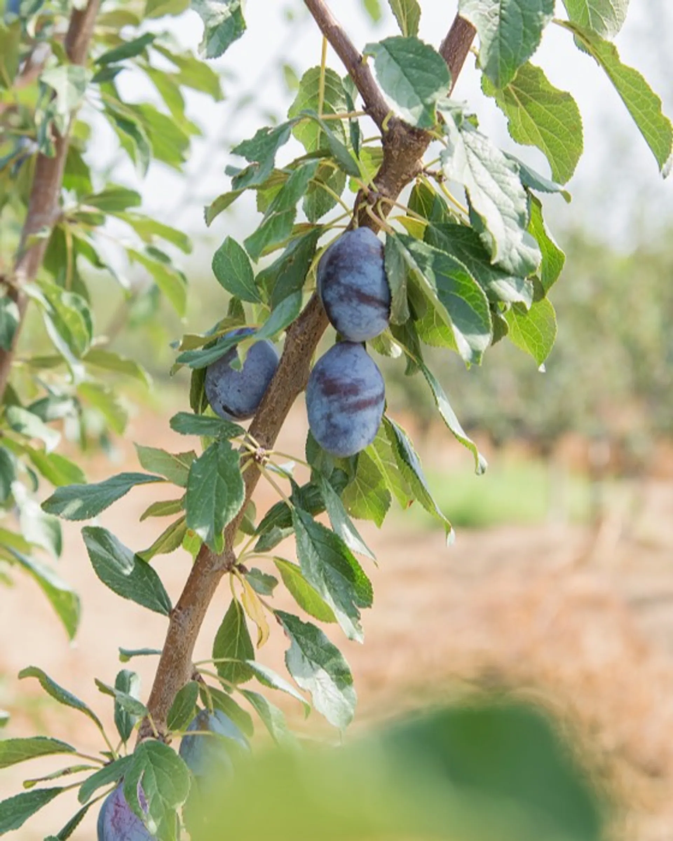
Q: What's the spatial distance between the green leaf at pixel 491,195 and the leaf stem at pixel 322,76? Tell me briefly.
A: 11.3 centimeters or so.
Q: what depth is the surface at 489,183 at
Answer in a sentence.
A: The camera is 55.8 centimeters from the surface at 489,183.
Q: How far do you reckon the leaf with visible vein at pixel 542,118 is from the blue plum at pixel 345,400? Tell me briefly.
A: About 13.8 centimeters apart.
Q: what depth is the green leaf at pixel 491,195 at
Tell me briefly.
A: 55.8 centimeters.
Q: Need depth of the leaf stem at pixel 322,76 from the camera. Tell me briefly.
A: About 63.4 centimeters from the camera.
